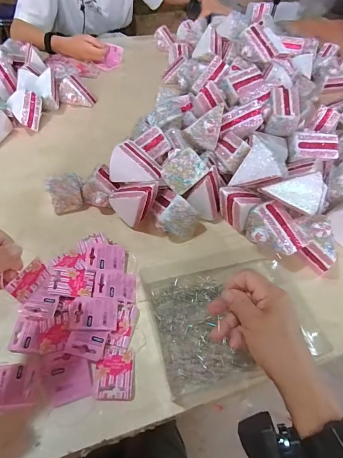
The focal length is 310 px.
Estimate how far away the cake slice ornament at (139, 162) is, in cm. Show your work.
Edge pixels: (108, 166), (160, 166)
True span ≈ 8.8 cm
Apparent span = 160 - 108 = 52 px
Distance from the camera = focal length × true span / apparent span = 310 × 8.8 / 52 = 52.5 cm
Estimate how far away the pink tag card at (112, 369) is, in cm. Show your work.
Edge pixels: (113, 346), (113, 400)
True span ≈ 6.6 cm
Apparent span = 400 - 346 = 54 px
Distance from the camera = focal length × true span / apparent span = 310 × 6.6 / 54 = 37.9 cm
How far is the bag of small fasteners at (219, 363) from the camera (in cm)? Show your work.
Edge pixels: (168, 386), (330, 343)
True span ≈ 23.3 cm
Apparent span = √((330 - 168)² + (386 - 343)²) = 168 px
Distance from the camera = focal length × true span / apparent span = 310 × 23.3 / 168 = 43.0 cm
